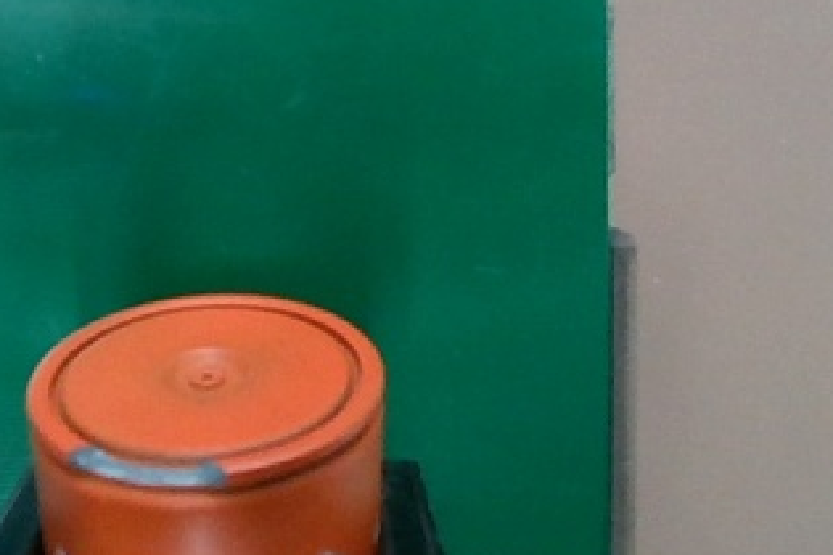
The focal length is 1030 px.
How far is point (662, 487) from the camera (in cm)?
27.9
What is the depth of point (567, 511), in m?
0.199
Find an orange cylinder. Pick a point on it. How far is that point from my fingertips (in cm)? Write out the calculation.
Where the fingertips would meet: at (224, 517), depth ≈ 16.4 cm
Orange cylinder: at (207, 413), depth ≈ 11.4 cm
Ahead = object depth - fingertip depth = 11.4 - 16.4 = -5.0 cm
Right of the fingertips ≈ 0.1 cm
Down from the fingertips ≈ -3.1 cm
Straight-line distance = √(ahead² + right² + down²) = √((-5.0)² + 0.1² + (-3.1)²) = 5.9 cm
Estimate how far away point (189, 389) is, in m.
0.119
